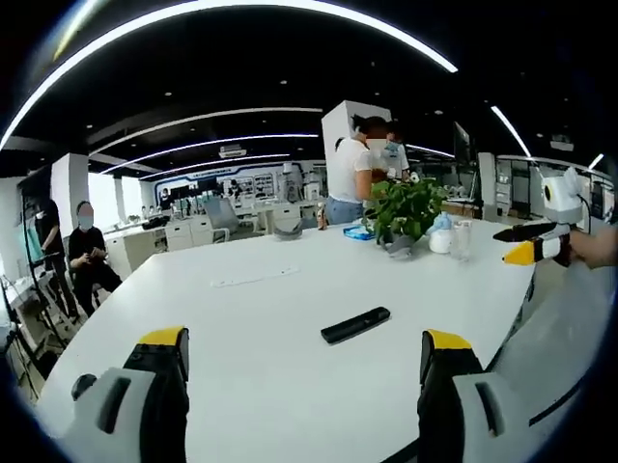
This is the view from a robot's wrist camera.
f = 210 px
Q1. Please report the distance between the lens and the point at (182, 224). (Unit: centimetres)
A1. 251 centimetres.

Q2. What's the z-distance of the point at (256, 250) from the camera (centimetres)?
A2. 95 centimetres.

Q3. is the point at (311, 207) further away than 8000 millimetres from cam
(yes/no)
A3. No.

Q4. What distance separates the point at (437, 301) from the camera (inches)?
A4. 16 inches.

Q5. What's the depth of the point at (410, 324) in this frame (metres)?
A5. 0.35 metres.

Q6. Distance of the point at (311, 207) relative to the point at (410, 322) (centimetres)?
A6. 339 centimetres.

